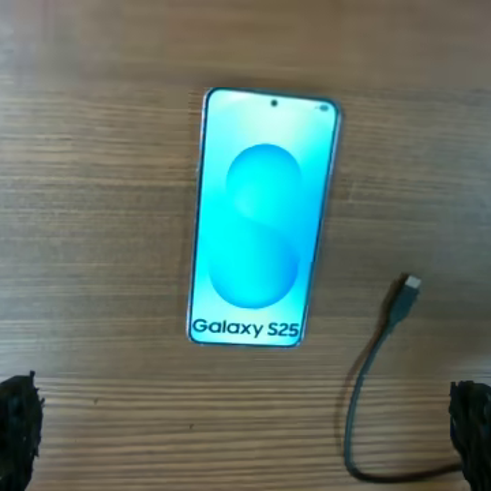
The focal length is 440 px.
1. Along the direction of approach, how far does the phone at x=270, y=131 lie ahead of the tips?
The fingertips would come level with the phone at x=270, y=131 after a forward move of 16.0cm.
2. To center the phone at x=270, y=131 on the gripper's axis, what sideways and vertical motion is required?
The sideways and vertical offset from the gripper's axis to the phone at x=270, y=131 is 0.9cm right and 2.5cm up.
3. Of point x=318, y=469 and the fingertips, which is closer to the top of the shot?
The fingertips are closer to the top edge than point x=318, y=469.
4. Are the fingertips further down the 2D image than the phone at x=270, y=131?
Yes.
